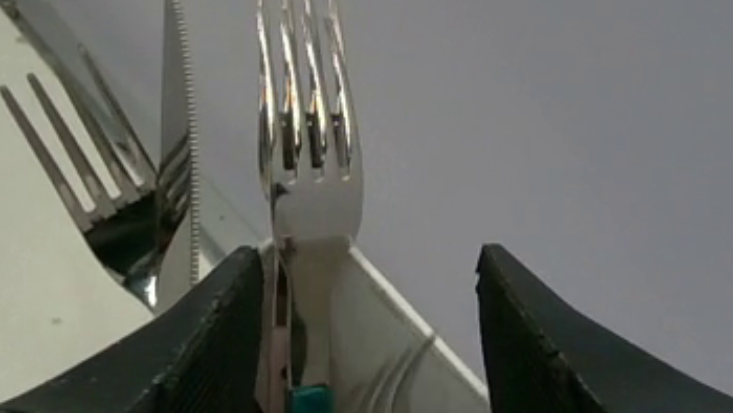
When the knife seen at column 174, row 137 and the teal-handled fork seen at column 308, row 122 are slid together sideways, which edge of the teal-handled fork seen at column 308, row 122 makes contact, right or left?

left

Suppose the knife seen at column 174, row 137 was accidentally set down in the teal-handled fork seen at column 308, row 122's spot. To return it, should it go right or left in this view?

left

